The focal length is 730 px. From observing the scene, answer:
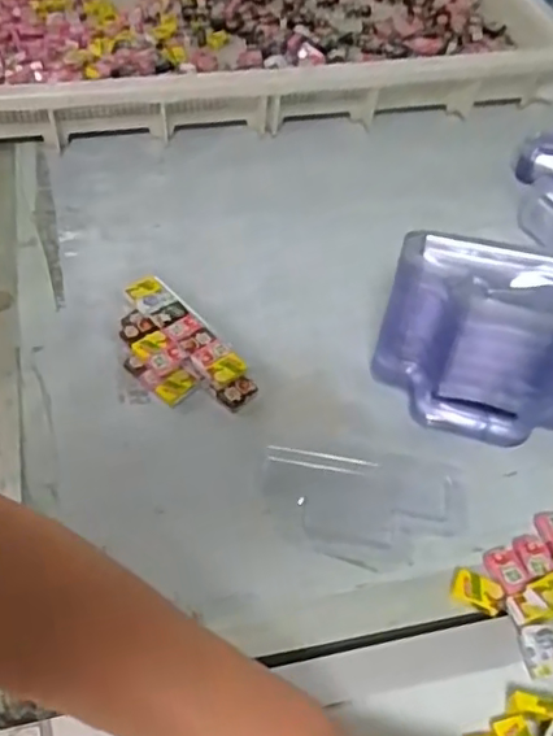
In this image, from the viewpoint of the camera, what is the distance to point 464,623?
398mm

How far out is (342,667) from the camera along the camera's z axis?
1.245ft

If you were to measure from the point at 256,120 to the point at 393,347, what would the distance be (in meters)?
0.33

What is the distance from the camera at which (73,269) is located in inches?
23.04

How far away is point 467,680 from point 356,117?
56.3 cm

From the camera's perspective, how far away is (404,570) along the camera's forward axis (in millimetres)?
424

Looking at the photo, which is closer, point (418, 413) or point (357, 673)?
point (357, 673)

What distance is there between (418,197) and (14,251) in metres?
0.35

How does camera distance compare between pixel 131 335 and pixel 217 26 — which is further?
pixel 217 26

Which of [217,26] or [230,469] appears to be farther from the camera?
[217,26]

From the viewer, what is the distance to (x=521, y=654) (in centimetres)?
38.3

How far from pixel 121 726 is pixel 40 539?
0.08 meters

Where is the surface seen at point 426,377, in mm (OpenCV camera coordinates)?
(96, 7, 477)

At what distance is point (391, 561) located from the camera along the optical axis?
16.86 inches

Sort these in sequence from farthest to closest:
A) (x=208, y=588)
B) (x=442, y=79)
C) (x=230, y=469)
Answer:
1. (x=442, y=79)
2. (x=230, y=469)
3. (x=208, y=588)

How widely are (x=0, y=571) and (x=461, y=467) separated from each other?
0.31 m

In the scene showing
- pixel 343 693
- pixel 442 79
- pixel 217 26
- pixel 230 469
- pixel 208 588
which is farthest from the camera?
pixel 217 26

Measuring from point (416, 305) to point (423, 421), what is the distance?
0.272ft

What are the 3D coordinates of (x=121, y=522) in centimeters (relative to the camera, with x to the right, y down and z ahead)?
(-9.5, 9.5, 43.5)

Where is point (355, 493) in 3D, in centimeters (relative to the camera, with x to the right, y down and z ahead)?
(4.9, 7.9, 45.5)

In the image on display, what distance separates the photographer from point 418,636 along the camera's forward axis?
39.4cm

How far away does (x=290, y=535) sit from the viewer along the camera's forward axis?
1.426 feet

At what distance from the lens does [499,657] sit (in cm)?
38.3
